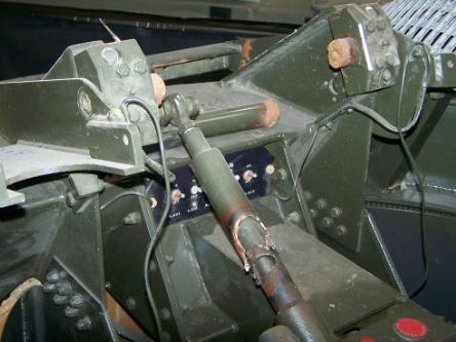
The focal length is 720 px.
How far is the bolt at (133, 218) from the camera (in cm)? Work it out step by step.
Opposite edges: (122, 219), (141, 219)
Real size ~ 3.4 cm
Size in the image = 141 - 122 = 19 px
Distance = focal length * real size / size in the image = 720 * 3.4 / 19 = 128.8 cm
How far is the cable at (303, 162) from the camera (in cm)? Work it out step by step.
Opposite edges: (318, 121), (284, 202)
Real size ~ 13.6 cm
Size in the image = sqrt((318 - 284)**2 + (202 - 121)**2) = 88 px
Distance = focal length * real size / size in the image = 720 * 13.6 / 88 = 111.3 cm
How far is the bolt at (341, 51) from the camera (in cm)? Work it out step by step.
Opposite edges: (341, 37), (341, 69)
Real size ~ 4.3 cm
Size in the image = 69 - 37 = 32 px
Distance = focal length * real size / size in the image = 720 * 4.3 / 32 = 96.8 cm
